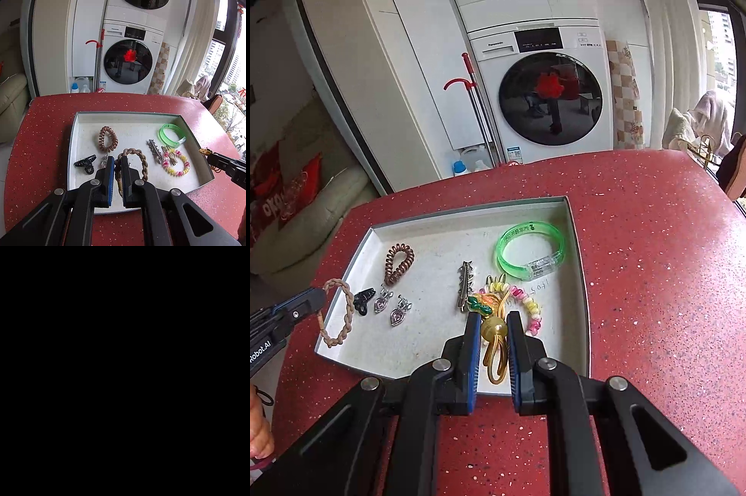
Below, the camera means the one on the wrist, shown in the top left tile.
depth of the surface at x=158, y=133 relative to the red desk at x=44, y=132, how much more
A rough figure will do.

6 centimetres.

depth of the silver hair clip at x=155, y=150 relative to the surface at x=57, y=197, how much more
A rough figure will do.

19 centimetres.

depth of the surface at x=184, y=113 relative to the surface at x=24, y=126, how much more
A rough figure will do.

17 centimetres.

